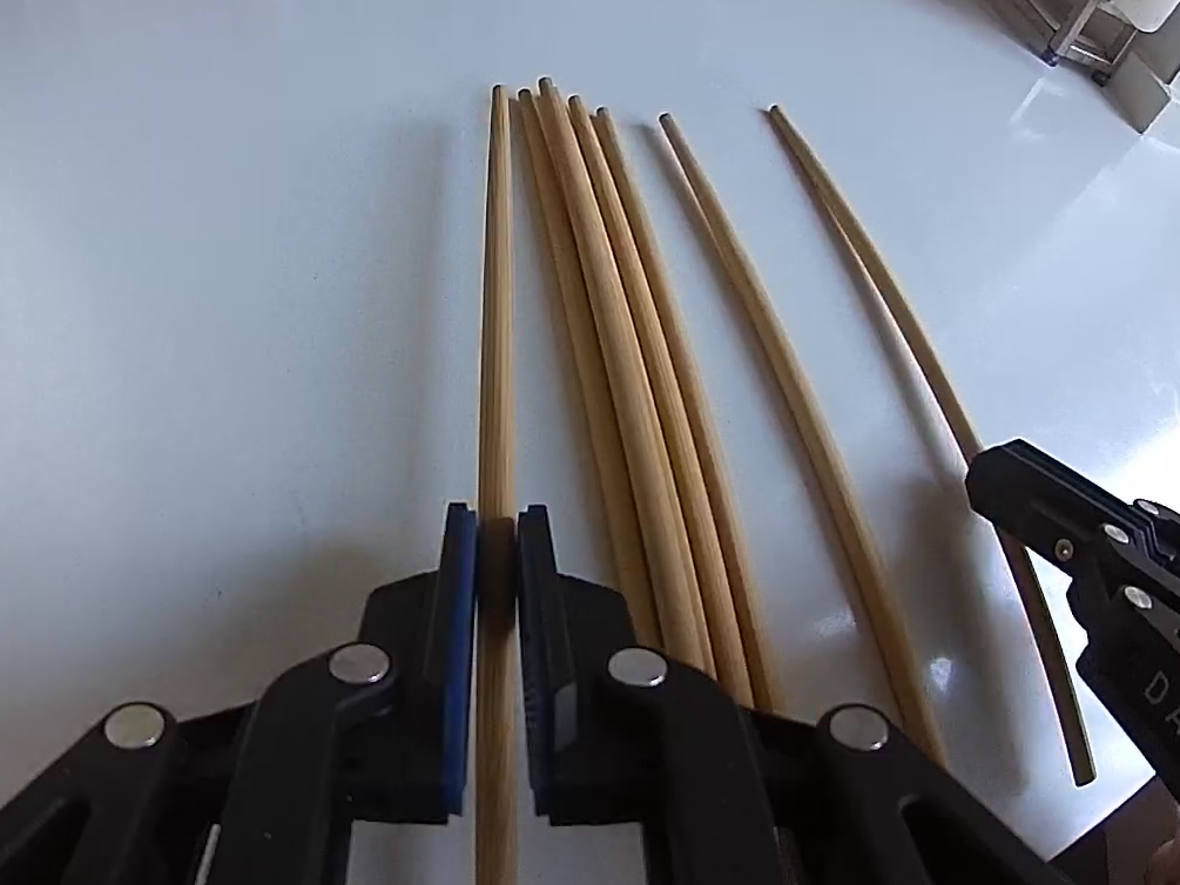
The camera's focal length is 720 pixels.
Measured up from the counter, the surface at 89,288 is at 0.0 cm.
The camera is 14.3 cm above the counter.
